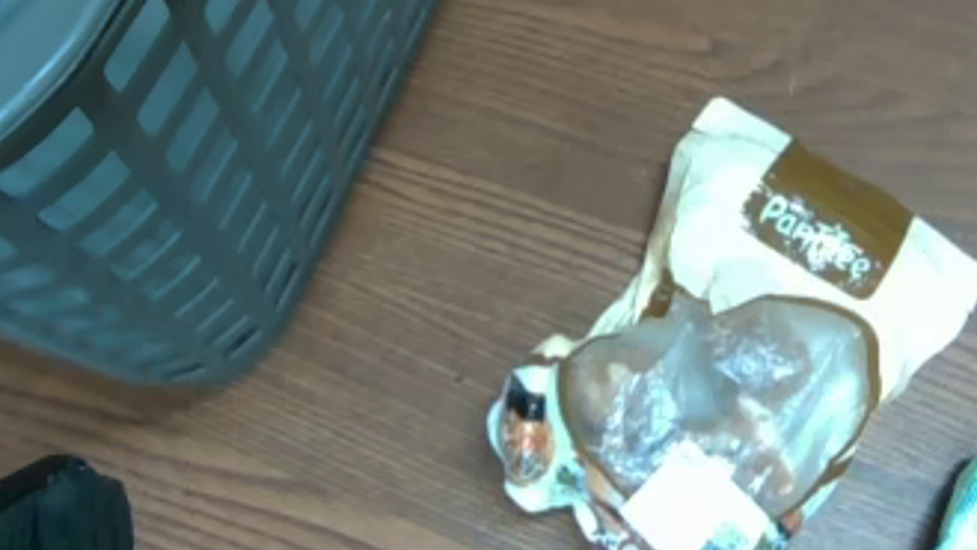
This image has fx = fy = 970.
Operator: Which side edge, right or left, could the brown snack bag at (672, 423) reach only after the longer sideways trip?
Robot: left
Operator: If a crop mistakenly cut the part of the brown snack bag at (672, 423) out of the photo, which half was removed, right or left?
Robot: right
